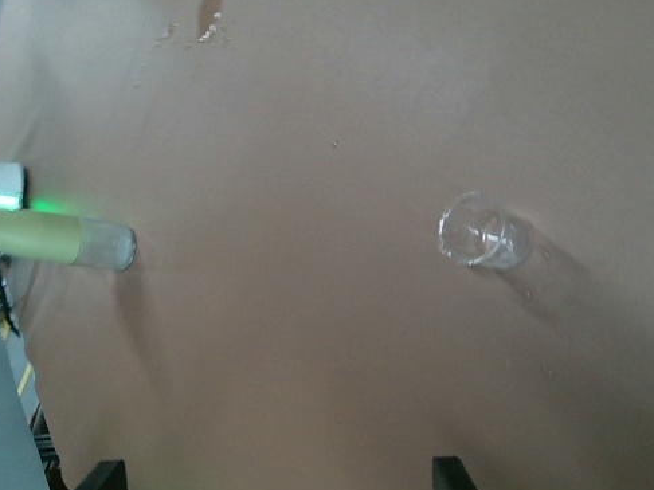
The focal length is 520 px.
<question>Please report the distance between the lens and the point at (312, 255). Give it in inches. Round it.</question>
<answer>The camera is 21 inches from the point at (312, 255).</answer>
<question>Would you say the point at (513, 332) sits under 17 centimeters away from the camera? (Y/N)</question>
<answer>N</answer>
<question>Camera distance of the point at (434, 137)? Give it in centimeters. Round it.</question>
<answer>It's about 47 centimeters away.</answer>
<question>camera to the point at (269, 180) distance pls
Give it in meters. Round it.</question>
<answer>I'd say 0.61 meters.</answer>
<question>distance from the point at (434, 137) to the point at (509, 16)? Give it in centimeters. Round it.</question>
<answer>My estimate is 11 centimeters.</answer>
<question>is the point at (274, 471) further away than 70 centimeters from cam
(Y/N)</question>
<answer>N</answer>
